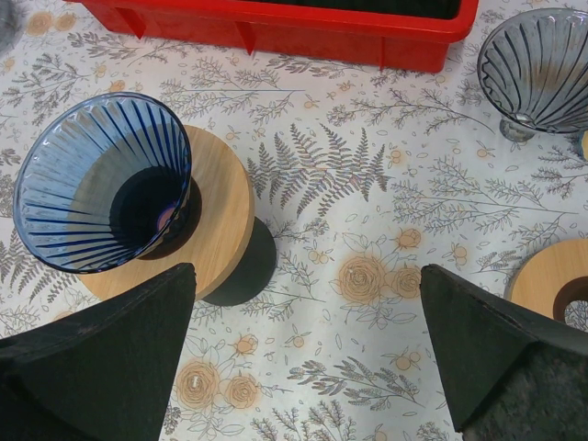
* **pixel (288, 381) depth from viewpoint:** 335mm
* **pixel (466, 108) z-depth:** 378mm
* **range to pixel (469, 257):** 336mm
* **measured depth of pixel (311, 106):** 412mm
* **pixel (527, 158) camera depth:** 351mm
